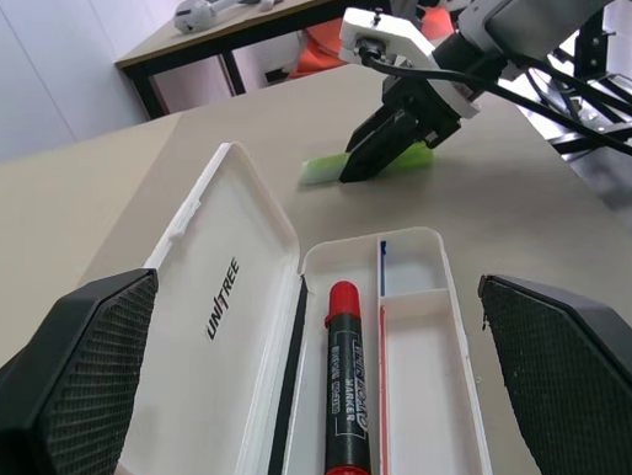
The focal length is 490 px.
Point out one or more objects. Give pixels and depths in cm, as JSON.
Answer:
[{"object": "green marker", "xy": [416, 156], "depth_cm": 40.7}, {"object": "dark bench", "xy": [252, 22], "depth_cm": 129.8}]

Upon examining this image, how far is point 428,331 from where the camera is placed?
0.245 metres

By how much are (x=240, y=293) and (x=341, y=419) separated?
0.272 feet

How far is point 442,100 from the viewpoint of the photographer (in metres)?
0.371

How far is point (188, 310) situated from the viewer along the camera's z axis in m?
0.201

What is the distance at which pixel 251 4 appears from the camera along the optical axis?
1.450m

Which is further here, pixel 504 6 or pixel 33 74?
pixel 33 74

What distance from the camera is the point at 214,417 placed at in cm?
19.8

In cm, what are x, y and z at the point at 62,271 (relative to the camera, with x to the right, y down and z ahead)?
(-22.7, 3.0, 41.9)

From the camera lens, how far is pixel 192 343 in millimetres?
197

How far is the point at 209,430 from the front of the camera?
7.52 inches

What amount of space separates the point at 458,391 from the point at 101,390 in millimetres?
175

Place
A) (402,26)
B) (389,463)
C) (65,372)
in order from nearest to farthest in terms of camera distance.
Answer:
(65,372), (389,463), (402,26)

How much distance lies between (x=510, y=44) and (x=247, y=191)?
210mm

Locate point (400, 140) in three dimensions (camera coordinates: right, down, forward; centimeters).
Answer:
(6.5, -7.5, 38.9)

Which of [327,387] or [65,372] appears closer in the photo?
[65,372]

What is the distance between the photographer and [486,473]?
172 millimetres

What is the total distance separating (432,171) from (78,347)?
35.2 cm
